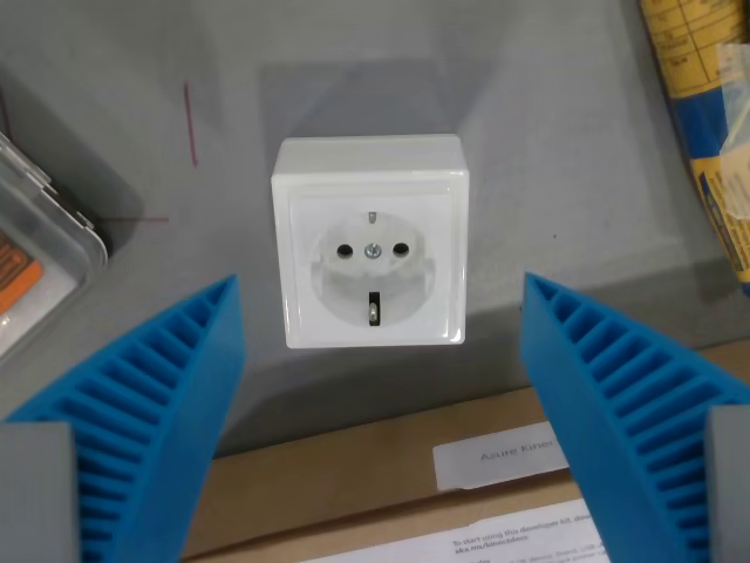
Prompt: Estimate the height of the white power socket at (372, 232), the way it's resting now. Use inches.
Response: 2.0 inches

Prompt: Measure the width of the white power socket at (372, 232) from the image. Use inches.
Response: 2.3 inches

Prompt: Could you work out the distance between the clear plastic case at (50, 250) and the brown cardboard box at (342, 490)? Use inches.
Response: 5.4 inches

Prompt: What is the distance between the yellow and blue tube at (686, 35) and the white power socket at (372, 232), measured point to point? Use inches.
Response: 4.5 inches

